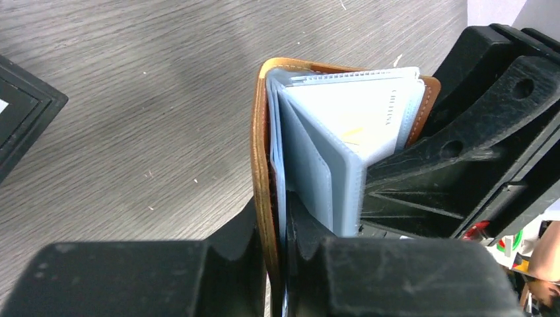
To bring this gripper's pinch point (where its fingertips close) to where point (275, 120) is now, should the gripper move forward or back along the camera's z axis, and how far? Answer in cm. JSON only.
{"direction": "back", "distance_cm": 3.9}

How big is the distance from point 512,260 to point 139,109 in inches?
37.61

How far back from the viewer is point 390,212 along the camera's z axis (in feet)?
0.524

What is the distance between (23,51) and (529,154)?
0.228 metres

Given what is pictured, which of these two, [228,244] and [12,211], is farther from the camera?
[12,211]

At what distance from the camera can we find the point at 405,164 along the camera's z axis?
0.135 meters

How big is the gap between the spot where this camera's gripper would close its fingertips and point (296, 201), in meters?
0.032

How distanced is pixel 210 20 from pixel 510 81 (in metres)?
0.174

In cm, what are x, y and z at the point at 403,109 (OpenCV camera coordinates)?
(5.4, -2.2, 12.4)

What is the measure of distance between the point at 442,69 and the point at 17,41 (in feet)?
0.674

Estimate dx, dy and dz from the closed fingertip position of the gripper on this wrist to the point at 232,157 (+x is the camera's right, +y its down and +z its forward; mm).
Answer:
(-34, -20, 74)

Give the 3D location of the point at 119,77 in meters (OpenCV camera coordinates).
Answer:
(-0.092, -0.047, 0.163)

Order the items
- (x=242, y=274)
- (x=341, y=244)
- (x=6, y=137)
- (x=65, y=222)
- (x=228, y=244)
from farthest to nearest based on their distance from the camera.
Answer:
1. (x=65, y=222)
2. (x=6, y=137)
3. (x=228, y=244)
4. (x=242, y=274)
5. (x=341, y=244)

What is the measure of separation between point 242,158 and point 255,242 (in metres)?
0.149

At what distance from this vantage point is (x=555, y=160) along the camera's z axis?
11.7 centimetres

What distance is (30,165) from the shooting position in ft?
0.466

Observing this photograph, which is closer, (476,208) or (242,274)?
(242,274)

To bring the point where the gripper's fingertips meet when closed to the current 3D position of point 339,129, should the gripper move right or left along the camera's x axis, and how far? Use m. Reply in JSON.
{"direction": "right", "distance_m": 0.029}

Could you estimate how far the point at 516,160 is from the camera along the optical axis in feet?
0.376

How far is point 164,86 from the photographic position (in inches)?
7.10

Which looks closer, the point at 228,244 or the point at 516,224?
the point at 228,244

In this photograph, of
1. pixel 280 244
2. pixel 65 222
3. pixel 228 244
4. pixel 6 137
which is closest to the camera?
pixel 228 244

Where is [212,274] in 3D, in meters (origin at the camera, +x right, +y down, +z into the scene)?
(-0.010, 0.017, 0.043)

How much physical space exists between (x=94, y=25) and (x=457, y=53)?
0.187m

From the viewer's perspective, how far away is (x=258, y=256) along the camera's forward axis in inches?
3.41

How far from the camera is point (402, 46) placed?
377 mm

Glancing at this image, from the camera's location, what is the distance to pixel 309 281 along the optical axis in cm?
4.7
